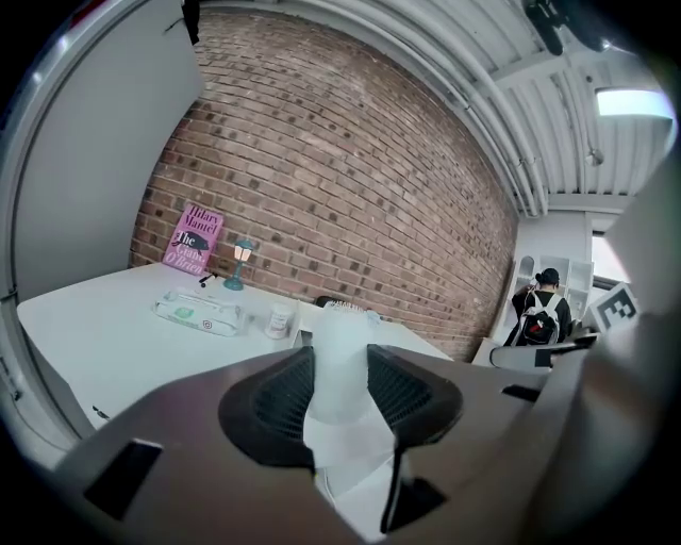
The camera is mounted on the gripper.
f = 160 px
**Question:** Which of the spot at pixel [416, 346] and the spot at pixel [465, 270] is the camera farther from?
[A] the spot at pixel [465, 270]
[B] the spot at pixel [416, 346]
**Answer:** A

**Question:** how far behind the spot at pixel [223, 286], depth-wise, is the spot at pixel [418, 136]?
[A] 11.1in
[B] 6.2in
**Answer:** A

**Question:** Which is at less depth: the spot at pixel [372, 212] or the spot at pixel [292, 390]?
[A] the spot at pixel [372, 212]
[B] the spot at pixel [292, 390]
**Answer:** B

